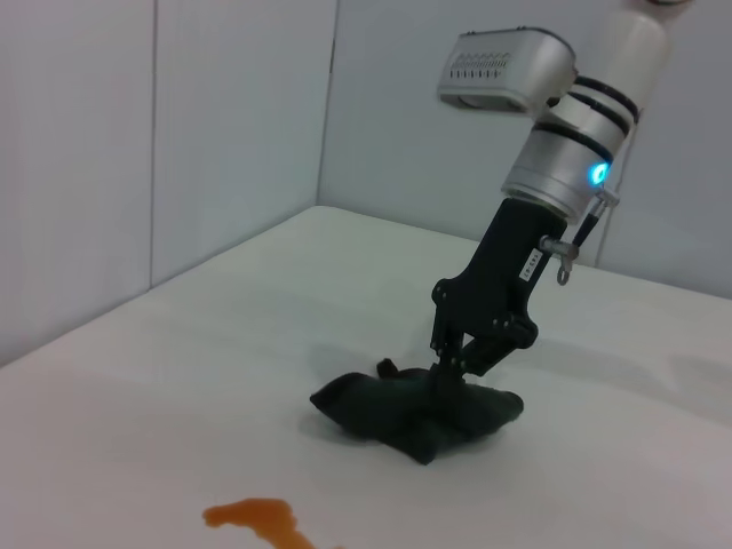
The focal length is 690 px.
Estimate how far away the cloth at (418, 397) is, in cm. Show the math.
Real size ≈ 5.9 cm
Edges: (399, 449), (429, 370)
Size in pixels = √((429 − 399)² + (449 − 370)²) = 85 px
Distance = focal length × real size ÷ size in pixels = 690 × 5.9 ÷ 85 = 47.9 cm
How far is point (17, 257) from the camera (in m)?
0.510
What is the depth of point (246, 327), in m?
0.628
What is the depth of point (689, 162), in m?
0.840
